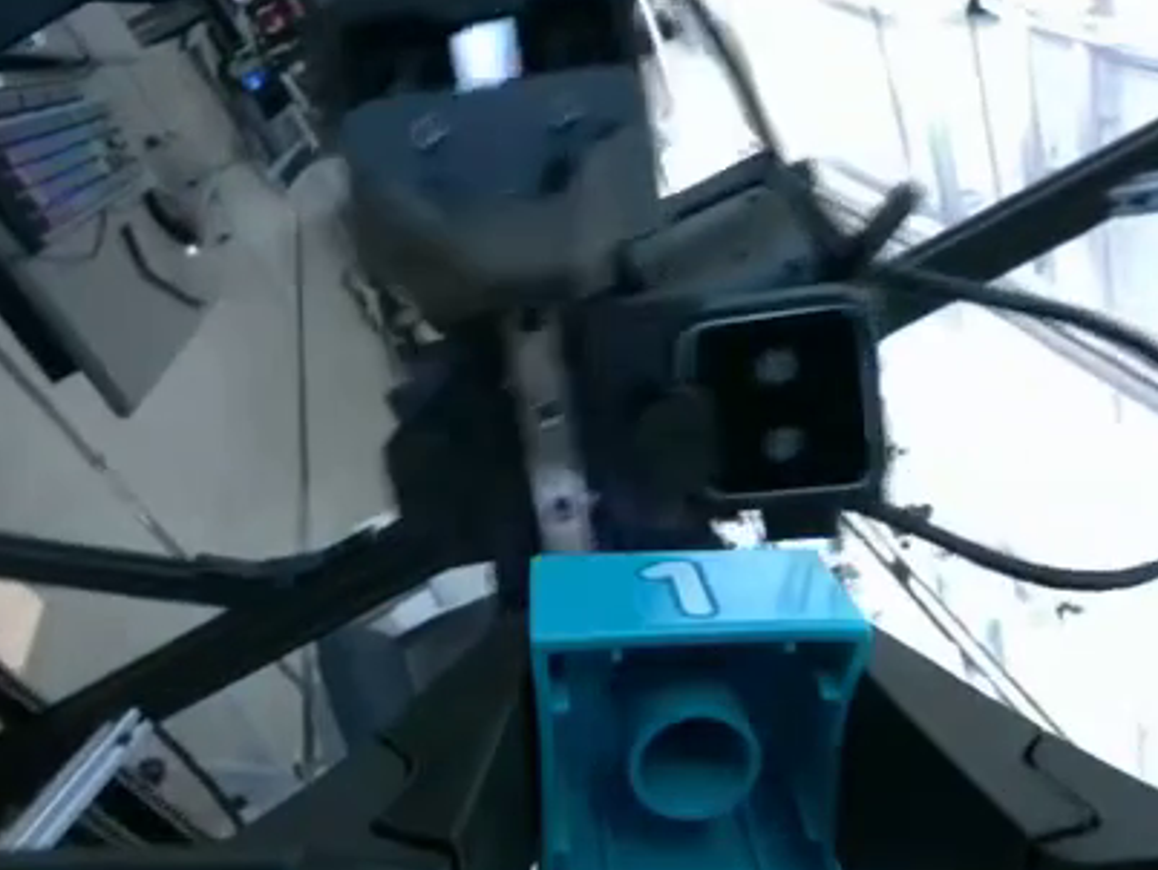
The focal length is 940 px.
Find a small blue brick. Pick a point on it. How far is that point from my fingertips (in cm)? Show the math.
Where the fingertips would meet: at (682, 652), depth ≈ 11.0 cm
Small blue brick: at (698, 649), depth ≈ 8.7 cm
Ahead = object depth - fingertip depth = 8.7 - 11.0 = -2.3 cm
Right of the fingertips ≈ -0.1 cm
Down from the fingertips ≈ -0.4 cm
Distance = √(ahead² + right² + down²) = √((-2.3)² + (-0.1)² + (-0.4)²) = 2.3 cm
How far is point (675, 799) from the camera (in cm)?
8.7
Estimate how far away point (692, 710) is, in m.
0.08
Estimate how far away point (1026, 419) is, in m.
3.65
